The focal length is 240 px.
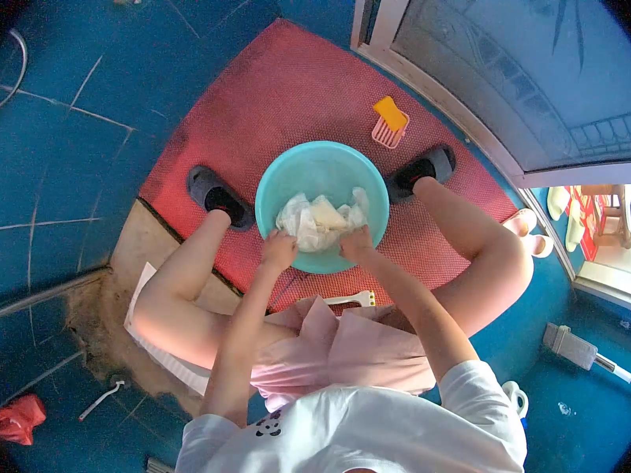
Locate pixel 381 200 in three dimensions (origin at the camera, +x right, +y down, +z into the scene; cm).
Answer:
(16.3, -8.9, 58.6)

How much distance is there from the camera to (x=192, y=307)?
419 mm

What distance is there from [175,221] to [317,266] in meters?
0.502

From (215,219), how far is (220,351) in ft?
1.156

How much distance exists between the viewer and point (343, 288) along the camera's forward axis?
750 millimetres

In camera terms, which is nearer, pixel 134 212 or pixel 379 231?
pixel 379 231

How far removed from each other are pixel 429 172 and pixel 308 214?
386 mm

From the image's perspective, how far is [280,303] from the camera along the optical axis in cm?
75.1

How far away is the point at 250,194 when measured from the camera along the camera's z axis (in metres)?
0.711

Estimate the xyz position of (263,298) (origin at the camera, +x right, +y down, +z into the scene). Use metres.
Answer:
(-0.100, 0.118, 0.446)

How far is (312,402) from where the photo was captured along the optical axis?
9.30 inches

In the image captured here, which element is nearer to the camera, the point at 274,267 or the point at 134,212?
the point at 274,267

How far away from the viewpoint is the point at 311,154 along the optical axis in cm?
59.0

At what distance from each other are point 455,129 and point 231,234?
0.803m

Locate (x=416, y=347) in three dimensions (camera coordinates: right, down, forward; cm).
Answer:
(18.8, 20.5, 38.9)

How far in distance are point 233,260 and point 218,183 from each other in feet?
0.806

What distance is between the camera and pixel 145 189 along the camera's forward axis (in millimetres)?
700

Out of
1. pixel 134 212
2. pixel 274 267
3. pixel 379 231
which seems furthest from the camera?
pixel 134 212

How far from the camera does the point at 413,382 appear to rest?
1.262ft

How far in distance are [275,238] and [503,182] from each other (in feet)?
2.563

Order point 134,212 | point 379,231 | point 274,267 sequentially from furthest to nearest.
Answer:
point 134,212
point 379,231
point 274,267

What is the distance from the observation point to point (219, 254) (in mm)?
711
